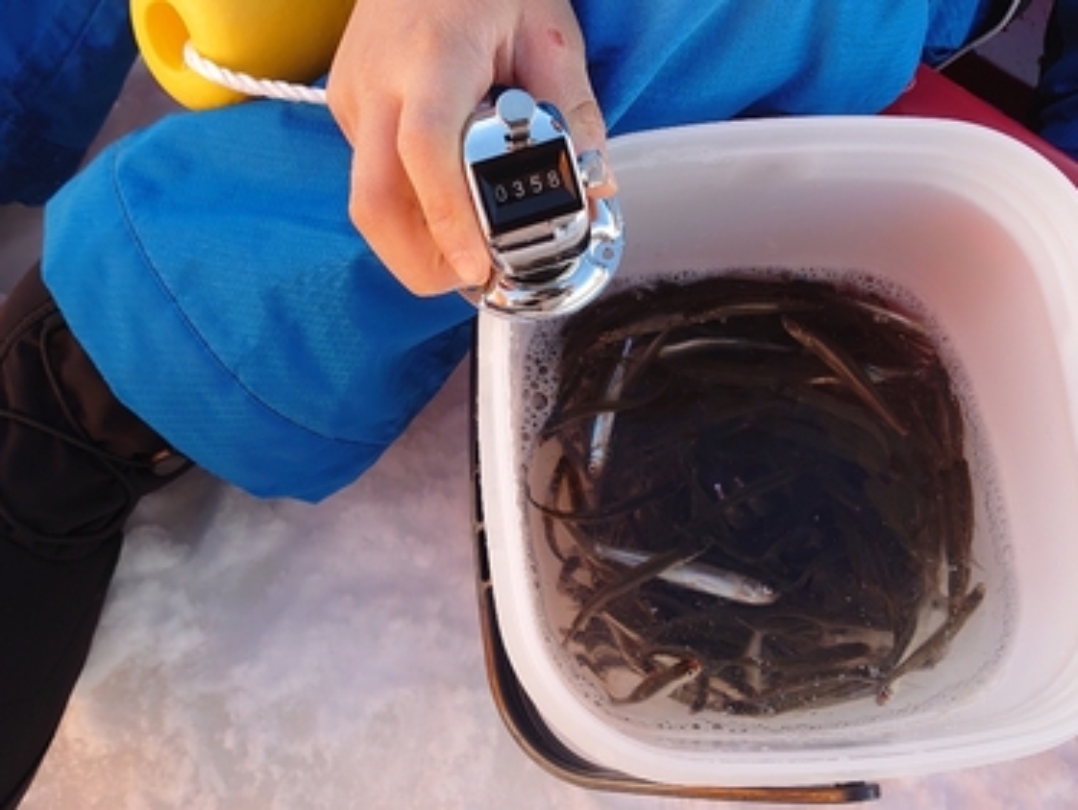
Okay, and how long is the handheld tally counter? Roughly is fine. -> 0.06 m
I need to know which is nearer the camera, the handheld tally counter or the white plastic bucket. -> The handheld tally counter
